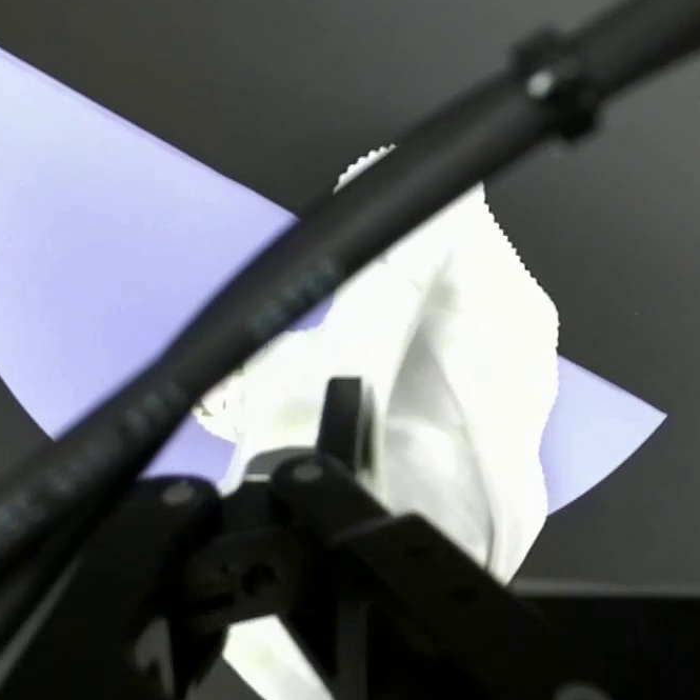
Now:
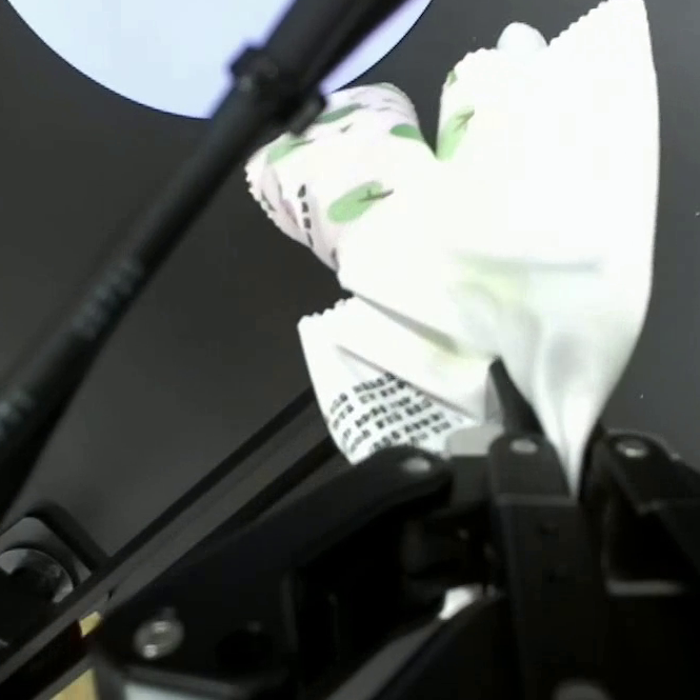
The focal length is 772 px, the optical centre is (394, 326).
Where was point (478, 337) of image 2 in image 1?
out of view
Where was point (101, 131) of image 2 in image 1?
hidden
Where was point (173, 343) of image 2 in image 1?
out of view
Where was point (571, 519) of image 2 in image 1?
on the gripper
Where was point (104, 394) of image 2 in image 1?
out of view
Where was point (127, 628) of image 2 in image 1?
on the gripper
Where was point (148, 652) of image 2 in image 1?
on the gripper
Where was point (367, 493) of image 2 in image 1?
on the gripper
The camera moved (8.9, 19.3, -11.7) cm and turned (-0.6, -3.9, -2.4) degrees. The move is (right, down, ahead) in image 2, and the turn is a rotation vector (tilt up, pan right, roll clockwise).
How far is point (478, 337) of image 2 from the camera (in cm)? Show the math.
Same point in image 1: out of view, so can't triangulate
Depth ≈ 16.8 cm
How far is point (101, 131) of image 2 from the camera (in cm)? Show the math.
Same point in image 1: hidden, so can't triangulate
Depth ≈ 41.4 cm
